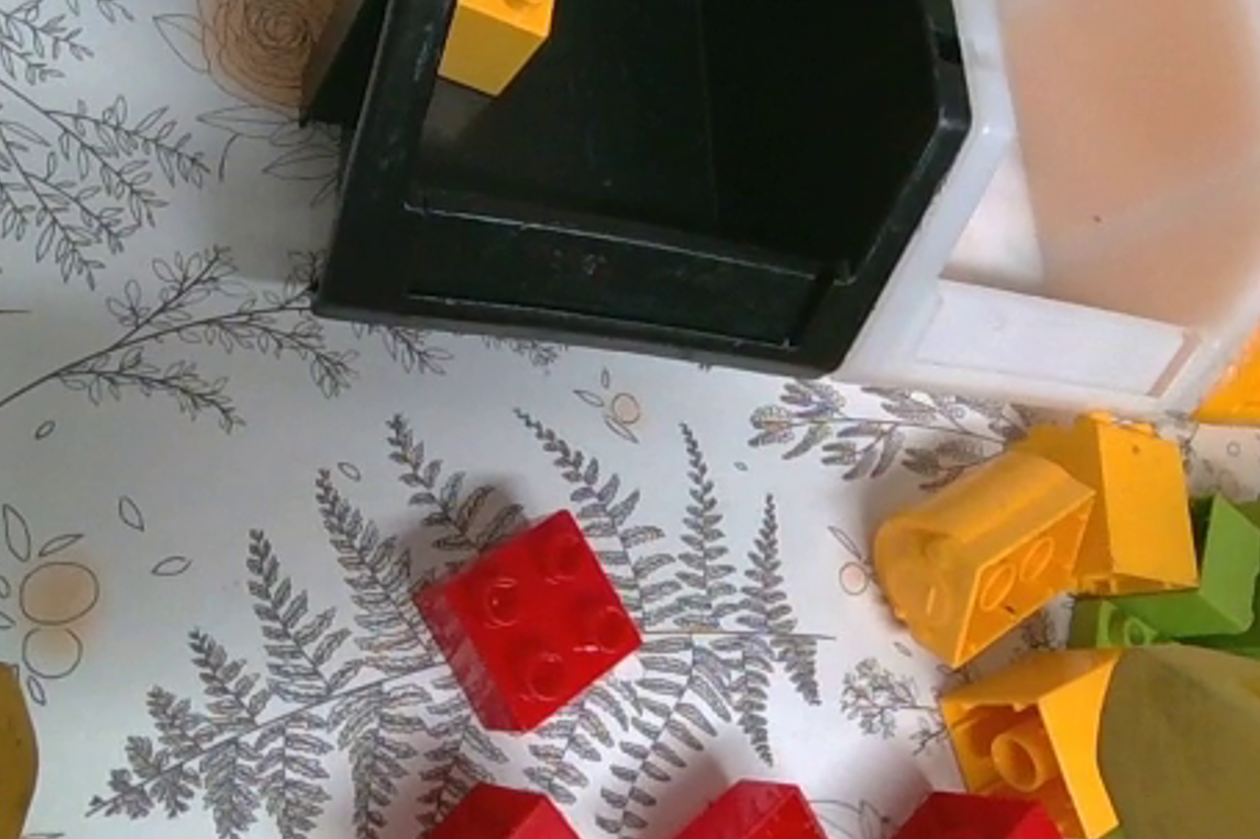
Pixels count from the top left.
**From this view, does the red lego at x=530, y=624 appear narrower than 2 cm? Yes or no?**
no

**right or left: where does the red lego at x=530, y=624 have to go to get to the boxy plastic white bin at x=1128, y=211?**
right

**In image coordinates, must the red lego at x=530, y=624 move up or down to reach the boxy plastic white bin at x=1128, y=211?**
up

